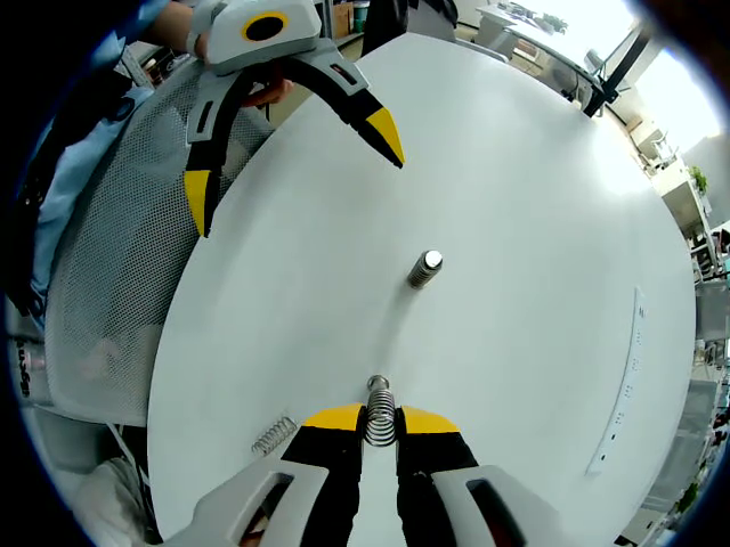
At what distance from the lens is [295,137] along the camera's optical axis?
23.5 centimetres

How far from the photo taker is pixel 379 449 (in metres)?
0.18

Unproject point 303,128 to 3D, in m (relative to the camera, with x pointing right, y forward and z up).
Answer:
(-0.088, 0.238, 0.199)

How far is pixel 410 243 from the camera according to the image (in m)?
0.21

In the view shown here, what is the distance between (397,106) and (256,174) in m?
0.20

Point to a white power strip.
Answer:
(622, 399)

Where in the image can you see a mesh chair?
(115, 262)

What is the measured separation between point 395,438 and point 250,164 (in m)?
0.29

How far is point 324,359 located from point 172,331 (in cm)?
17.4

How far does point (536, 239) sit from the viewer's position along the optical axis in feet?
0.72

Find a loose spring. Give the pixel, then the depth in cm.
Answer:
(272,433), 17.4 cm

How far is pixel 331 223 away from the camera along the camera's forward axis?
0.702 ft

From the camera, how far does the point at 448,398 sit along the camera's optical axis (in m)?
0.19

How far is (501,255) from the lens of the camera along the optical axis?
21.4 cm

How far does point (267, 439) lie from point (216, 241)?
0.658ft

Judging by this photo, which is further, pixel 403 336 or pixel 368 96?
pixel 403 336

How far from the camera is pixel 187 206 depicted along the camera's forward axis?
8.29 inches

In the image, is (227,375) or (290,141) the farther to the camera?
(290,141)

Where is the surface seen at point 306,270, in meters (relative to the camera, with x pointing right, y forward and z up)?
(-0.061, 0.205, 0.017)
